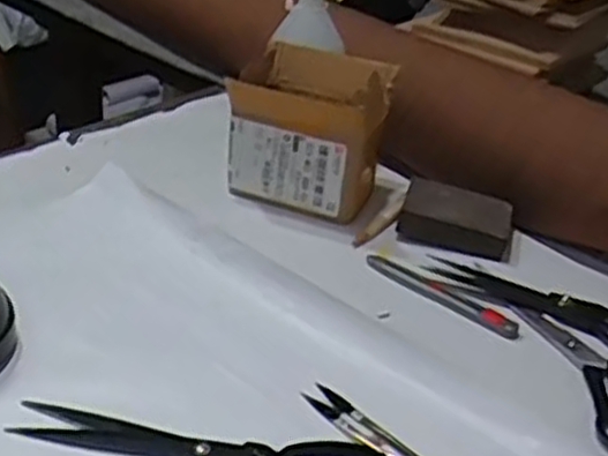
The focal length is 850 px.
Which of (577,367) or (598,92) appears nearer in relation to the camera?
(577,367)

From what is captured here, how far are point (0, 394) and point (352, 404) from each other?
24.0 centimetres

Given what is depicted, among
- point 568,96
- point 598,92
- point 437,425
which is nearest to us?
point 437,425

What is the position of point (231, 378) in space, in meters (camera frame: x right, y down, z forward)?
(-0.052, 0.107, 0.602)

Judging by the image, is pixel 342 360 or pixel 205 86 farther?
pixel 205 86

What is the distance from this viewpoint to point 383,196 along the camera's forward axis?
851 mm

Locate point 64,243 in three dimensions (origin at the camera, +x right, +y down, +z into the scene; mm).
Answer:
(-204, 13, 717)

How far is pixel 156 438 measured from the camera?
21.32 inches

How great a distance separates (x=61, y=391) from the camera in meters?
0.583

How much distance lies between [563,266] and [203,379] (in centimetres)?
36.0

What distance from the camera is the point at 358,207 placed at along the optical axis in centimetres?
82.3

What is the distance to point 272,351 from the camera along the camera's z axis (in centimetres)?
63.0

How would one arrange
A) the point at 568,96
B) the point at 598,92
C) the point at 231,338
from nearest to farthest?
the point at 231,338, the point at 568,96, the point at 598,92

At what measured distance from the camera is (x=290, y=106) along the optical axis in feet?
2.444

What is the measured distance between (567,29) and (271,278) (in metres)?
0.456

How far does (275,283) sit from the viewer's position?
0.680 m

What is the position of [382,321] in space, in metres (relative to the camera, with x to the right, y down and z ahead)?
(0.060, 0.072, 0.656)

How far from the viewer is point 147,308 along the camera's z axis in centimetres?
65.8

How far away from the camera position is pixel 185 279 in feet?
2.251

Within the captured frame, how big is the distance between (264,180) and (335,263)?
130 mm

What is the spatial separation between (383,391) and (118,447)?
184 millimetres

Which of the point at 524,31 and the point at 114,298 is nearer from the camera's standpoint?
the point at 114,298

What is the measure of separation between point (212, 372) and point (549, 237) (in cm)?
36.5
